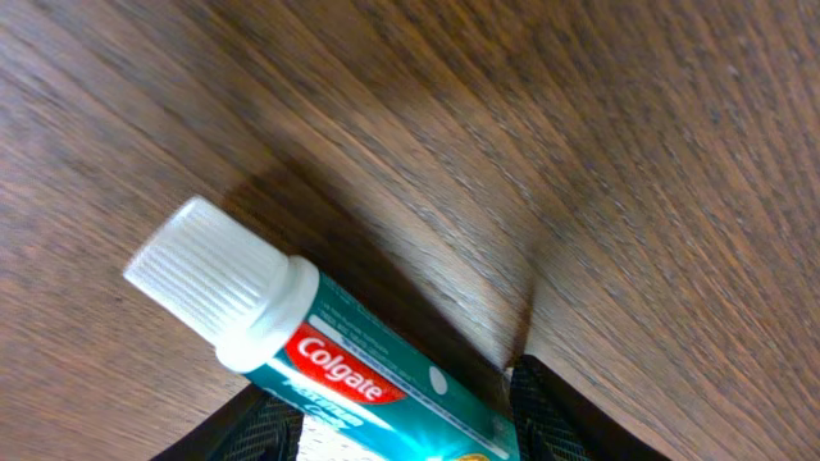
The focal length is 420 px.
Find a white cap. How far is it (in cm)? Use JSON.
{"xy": [206, 268], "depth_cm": 6.3}
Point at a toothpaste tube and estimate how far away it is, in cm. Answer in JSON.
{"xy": [295, 334], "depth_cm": 6.4}
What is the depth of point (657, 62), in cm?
6.9
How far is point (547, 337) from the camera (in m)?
0.098
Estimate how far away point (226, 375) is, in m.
0.098
